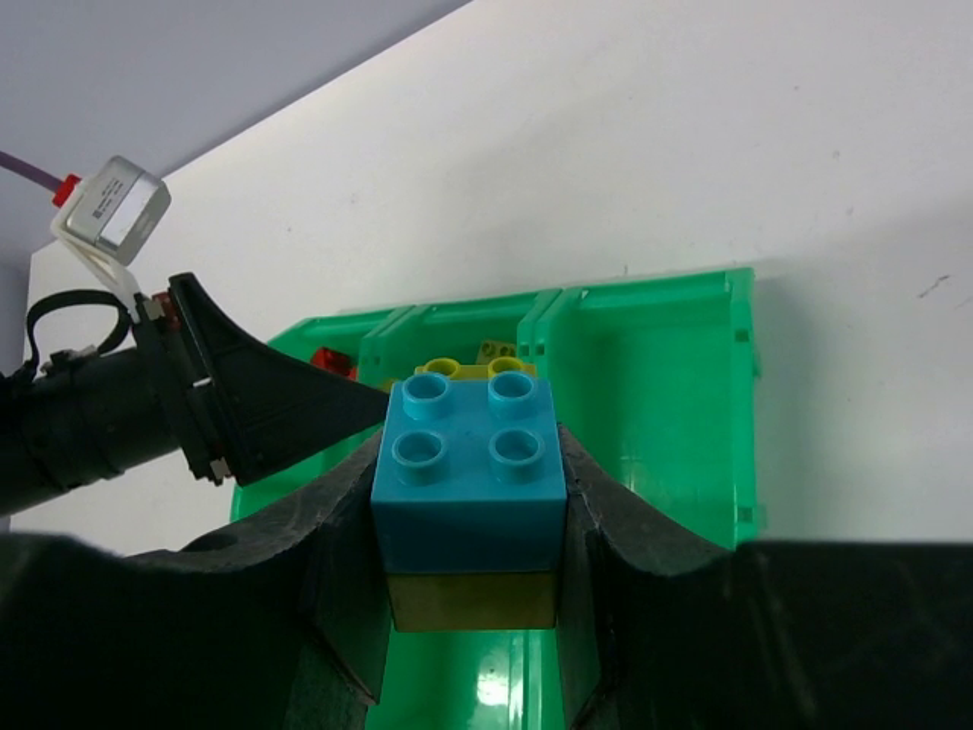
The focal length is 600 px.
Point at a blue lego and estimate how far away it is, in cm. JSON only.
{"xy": [467, 493], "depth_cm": 9.6}
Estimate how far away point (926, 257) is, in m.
0.340
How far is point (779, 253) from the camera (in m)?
0.377
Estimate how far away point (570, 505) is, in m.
0.096
